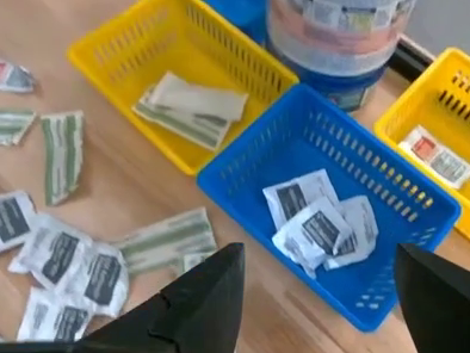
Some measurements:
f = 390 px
object width the strip near (x=60, y=124) (m): 0.031
distance the strip near (x=60, y=124) to the blue bin near (x=303, y=137) (m): 0.212
